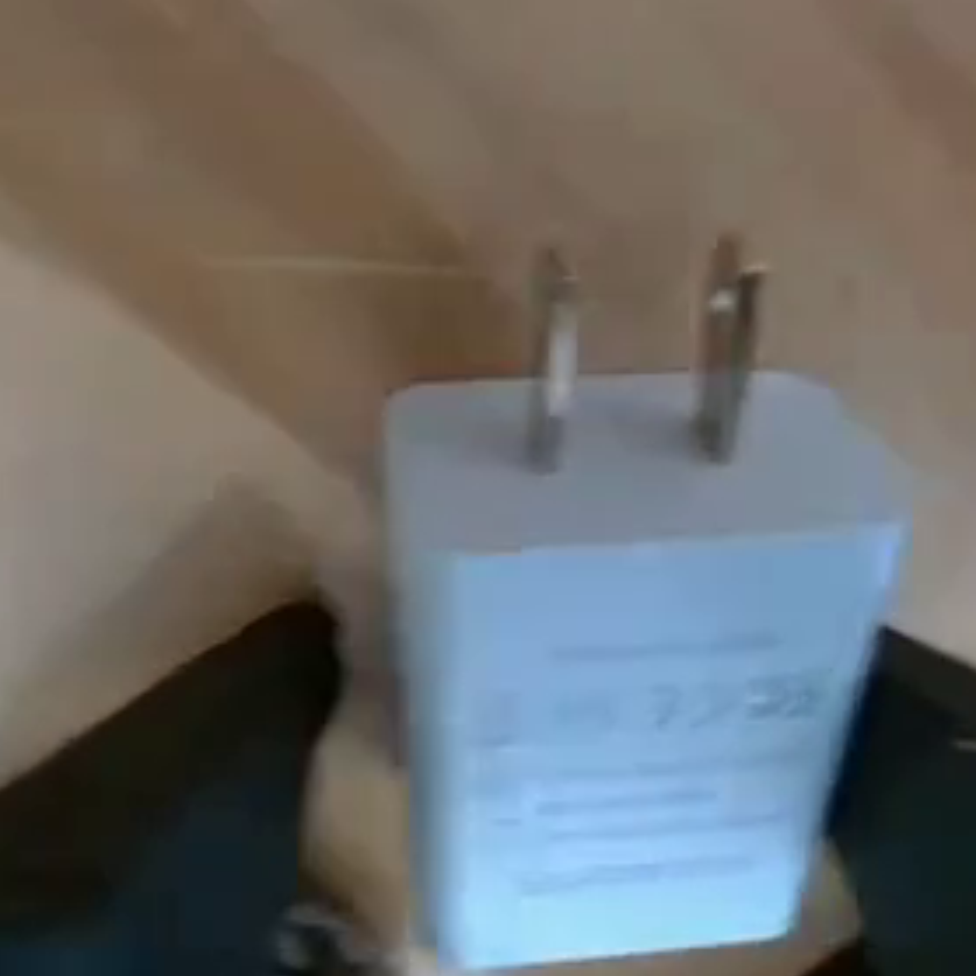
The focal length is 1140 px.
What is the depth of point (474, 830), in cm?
9.1
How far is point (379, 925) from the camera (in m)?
0.123
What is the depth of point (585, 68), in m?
0.078
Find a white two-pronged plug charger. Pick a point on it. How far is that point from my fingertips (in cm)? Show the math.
Where the fingertips would meet: at (568, 655), depth ~ 10.9 cm
White two-pronged plug charger: at (638, 662), depth ~ 8.2 cm
Forward = object depth - fingertip depth = 8.2 - 10.9 = -2.7 cm
Right of the fingertips ~ 0.2 cm
Down from the fingertips ~ -0.4 cm
Straight-line distance = sqrt(forward**2 + right**2 + down**2) = sqrt((-2.7)**2 + 0.2**2 + (-0.4)**2) = 2.7 cm
